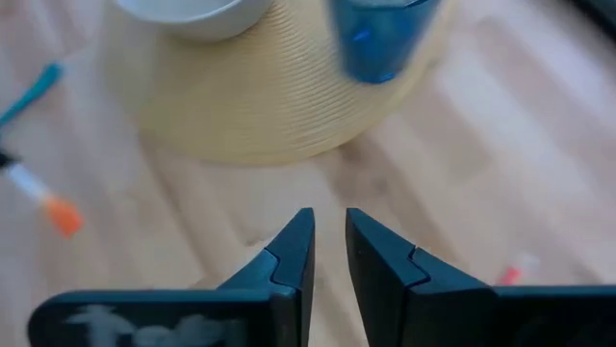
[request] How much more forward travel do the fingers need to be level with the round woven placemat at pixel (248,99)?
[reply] 20.8 cm
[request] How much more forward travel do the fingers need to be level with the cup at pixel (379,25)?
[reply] 11.4 cm
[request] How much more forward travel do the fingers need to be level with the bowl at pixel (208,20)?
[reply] 18.2 cm
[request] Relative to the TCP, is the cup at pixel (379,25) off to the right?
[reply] yes
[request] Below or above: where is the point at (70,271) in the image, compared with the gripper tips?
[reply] below
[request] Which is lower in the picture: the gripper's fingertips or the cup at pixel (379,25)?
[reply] the gripper's fingertips
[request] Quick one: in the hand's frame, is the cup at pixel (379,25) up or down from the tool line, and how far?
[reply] 7.3 cm up
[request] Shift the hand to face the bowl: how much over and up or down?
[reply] 9.2 cm left, 8.2 cm up
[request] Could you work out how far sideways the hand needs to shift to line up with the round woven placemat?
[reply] 6.8 cm left
